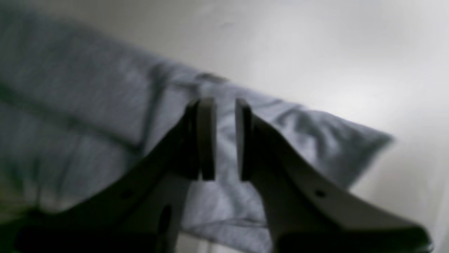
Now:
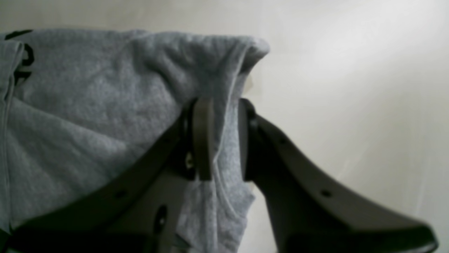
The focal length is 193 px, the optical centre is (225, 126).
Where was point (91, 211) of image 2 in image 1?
on the gripper
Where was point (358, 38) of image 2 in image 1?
[385, 127]
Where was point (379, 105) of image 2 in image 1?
[391, 176]
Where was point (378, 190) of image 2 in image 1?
hidden
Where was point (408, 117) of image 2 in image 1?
[408, 189]
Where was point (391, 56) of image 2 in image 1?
[403, 144]
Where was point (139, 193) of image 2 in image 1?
on the gripper
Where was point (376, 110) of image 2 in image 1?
[389, 179]
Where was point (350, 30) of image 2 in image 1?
[381, 120]
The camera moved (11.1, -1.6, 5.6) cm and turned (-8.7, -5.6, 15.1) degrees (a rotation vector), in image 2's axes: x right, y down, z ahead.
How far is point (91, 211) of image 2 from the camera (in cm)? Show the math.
Same point in image 1: it moves with the camera, so can't triangulate
Depth ≈ 5.0 cm
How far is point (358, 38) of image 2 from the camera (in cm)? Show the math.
Same point in image 1: (385, 127)
Lens distortion: small
With the camera's turn undone = (385, 127) rotated by (8.7, 5.6, -15.1) degrees = (415, 47)
Shift in x = 415 − 358 = 57 px
Pixels from centre = 415 − 225 = 190 px
Depth = (focal length × move right − pixels from centre × move ahead) / shift = (193 × 11.1 − 190 × 5.6) / 57 = (2142.3 − 1064) / 57 = 1078.3 / 57 = 18.9 cm
